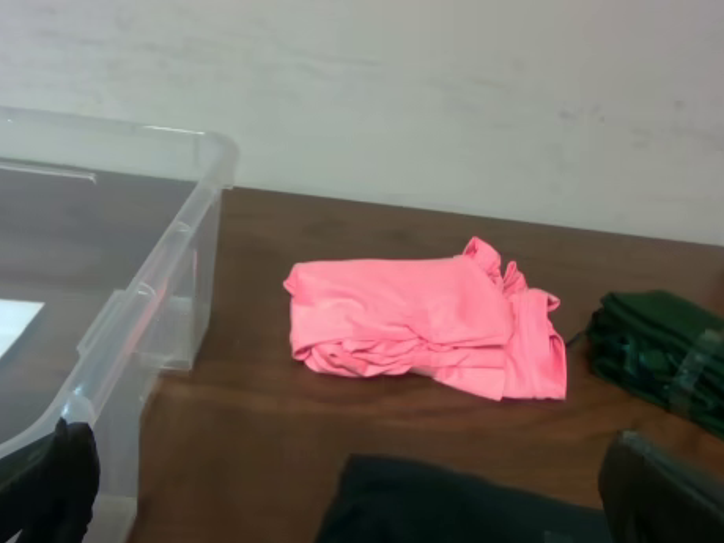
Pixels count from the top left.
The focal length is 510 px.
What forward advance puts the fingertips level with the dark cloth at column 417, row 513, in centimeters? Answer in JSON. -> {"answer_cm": 10.6}
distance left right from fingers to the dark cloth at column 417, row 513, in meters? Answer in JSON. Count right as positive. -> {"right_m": 0.033}
